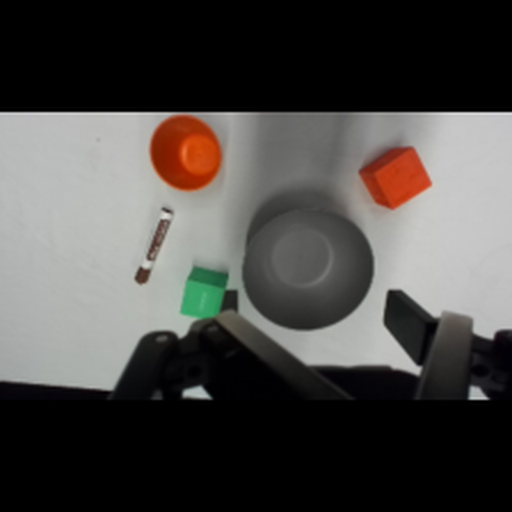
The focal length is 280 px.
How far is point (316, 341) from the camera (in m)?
0.473
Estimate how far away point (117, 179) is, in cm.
38.8
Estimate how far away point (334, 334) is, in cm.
46.9
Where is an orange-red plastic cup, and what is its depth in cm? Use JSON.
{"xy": [186, 152], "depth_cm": 37.3}
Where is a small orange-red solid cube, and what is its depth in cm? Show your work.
Position in the image: (398, 174)
Edge pixels: (384, 157), (408, 198)
Apparent size = sqrt((408 - 384)^2 + (198 - 157)^2) = 48 px
Actual size ≈ 6.0 cm
Distance from the camera = focal length * actual size / apparent size = 280 * 6.0 / 48 = 35.0 cm
